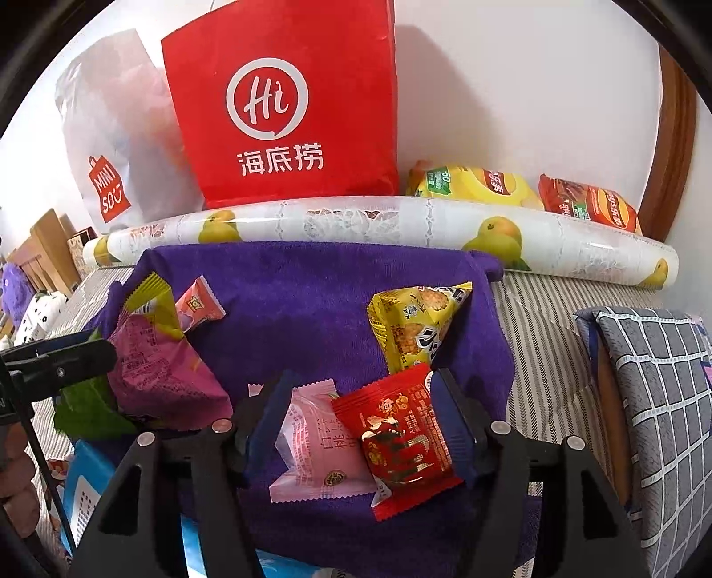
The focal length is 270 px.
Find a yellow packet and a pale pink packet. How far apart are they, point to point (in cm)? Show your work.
Yellow packet: at (413, 330), depth ≈ 14.0 cm
Pale pink packet: at (312, 449), depth ≈ 11.6 cm
Gap across the image ≈ 7.6 cm
Depth gap = 14.0 - 11.6 = 2.4 cm
Total distance = √(gap across the image² + depth gap²) = √(7.6² + 2.4²) = 8.0 cm
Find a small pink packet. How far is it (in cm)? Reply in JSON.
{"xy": [200, 302], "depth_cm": 19.4}
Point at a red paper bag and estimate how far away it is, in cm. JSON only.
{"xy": [290, 102], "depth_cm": 18.6}
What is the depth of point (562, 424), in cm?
13.5
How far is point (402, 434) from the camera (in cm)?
11.8
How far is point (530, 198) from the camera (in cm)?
26.1
